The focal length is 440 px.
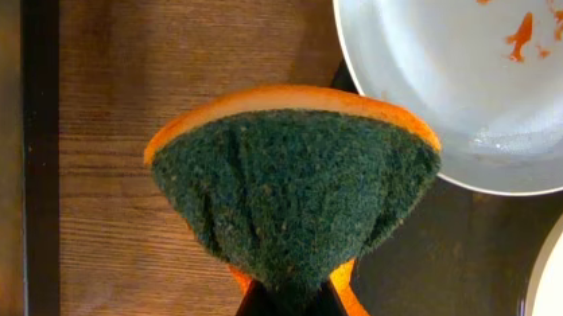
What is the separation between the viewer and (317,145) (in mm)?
74

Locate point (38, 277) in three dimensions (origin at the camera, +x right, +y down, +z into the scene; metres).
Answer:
(-0.103, 0.051, 0.191)

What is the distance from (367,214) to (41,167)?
161mm

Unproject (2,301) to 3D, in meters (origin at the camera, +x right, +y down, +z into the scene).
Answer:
(-0.135, 0.069, 0.217)

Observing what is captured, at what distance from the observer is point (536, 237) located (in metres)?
0.22

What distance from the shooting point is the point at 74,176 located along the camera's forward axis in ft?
0.70

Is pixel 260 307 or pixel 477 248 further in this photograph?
pixel 477 248

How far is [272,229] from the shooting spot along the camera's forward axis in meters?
0.08

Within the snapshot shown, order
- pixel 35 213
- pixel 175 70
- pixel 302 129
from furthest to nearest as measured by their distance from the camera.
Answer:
pixel 175 70, pixel 35 213, pixel 302 129

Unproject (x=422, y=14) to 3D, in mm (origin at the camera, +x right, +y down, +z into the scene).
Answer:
(61, -63, 186)

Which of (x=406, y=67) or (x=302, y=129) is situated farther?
(x=406, y=67)

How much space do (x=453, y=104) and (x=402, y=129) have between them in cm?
13.0

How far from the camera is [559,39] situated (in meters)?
0.19

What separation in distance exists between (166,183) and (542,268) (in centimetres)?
20.2

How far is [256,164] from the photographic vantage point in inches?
2.96

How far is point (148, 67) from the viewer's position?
0.21 m

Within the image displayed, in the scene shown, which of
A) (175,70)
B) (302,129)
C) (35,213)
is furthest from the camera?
(175,70)

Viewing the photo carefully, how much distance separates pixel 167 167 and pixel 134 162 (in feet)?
0.47

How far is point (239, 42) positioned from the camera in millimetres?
209

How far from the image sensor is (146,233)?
0.715ft
